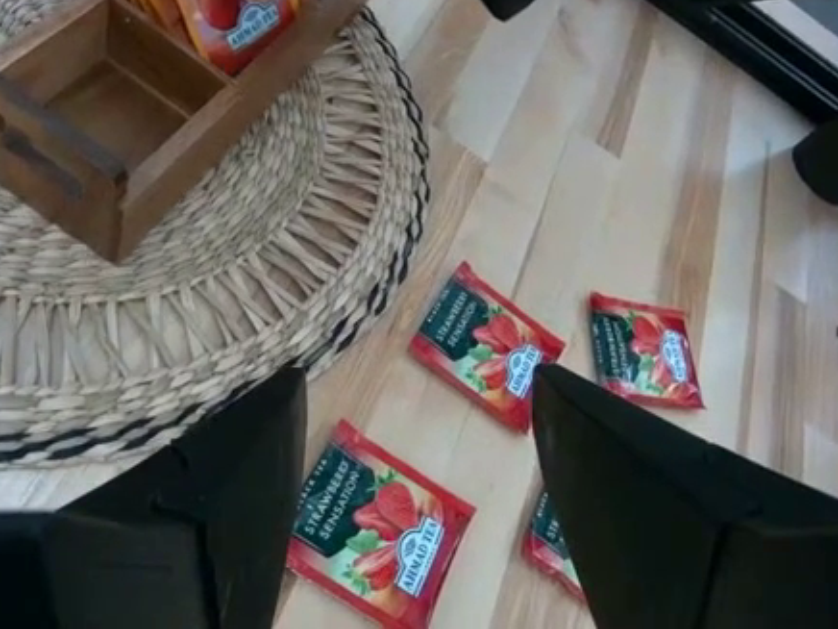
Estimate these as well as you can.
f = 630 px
Operator: Which side of the image has the wooden tray at <100, 116> in it, left or right?
A. right
B. left
Robot: B. left
Operator: After flipping this image so left swaps with right, is the wooden tray at <100, 116> on the right or left?
A. right
B. left
Robot: A. right
